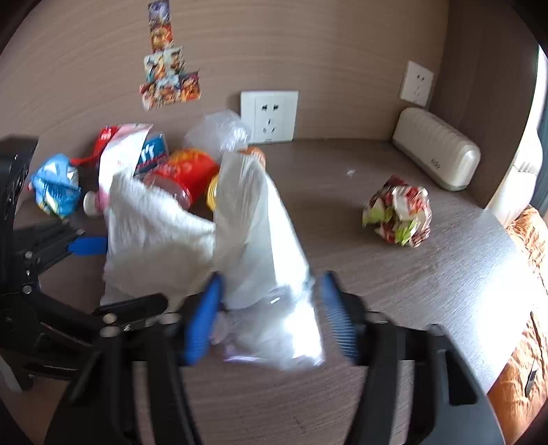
Q1. Give me the range from the camera to the spot at pixel [435, 258]. In mm, please.
A1. approx. 186 mm

Q2. Give me the range from the camera to the crumpled wrapper near [396, 216]. In mm, please.
A2. approx. 161 mm

Q3. Give me the range from the camera to the counter near [431, 292]. In mm, please.
A3. approx. 156 mm

Q4. Give me the range from the camera to the spot at pixel [160, 303]. In mm, please.
A4. approx. 108 mm

Q5. Give me the range from the camera to the spot at pixel [316, 68]. In mm, please.
A5. approx. 257 mm

